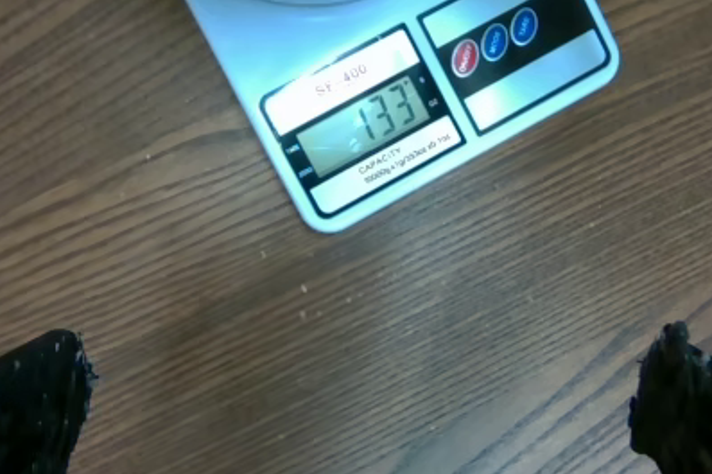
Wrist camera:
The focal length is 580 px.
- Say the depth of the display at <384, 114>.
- Approximately 23.7 cm.
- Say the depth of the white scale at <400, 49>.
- Approximately 23.7 cm.
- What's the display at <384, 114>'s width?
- I'd estimate 2.0 cm.
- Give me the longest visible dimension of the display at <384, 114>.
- About 5.1 cm.
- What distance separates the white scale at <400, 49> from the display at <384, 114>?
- It comes to 2.7 cm.
